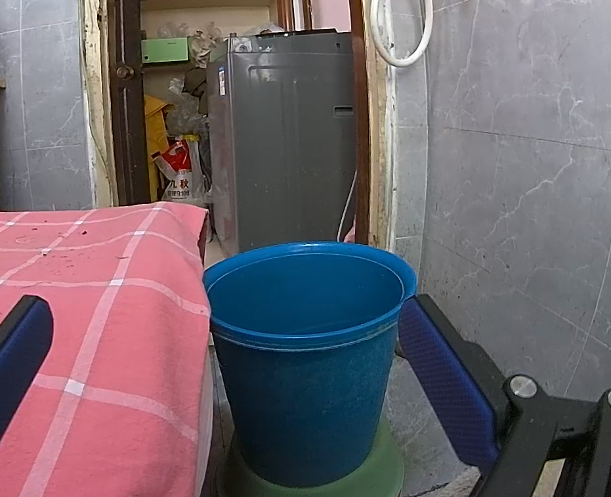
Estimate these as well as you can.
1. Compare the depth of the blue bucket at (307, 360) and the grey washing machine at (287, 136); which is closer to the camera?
blue bucket
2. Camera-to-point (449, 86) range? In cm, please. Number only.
87
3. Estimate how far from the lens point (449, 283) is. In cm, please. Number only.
99
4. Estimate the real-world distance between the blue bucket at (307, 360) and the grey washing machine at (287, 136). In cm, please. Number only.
102
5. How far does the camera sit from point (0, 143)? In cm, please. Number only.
71
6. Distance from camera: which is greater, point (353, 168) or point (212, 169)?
point (212, 169)
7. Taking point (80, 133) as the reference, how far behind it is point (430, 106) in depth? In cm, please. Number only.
18
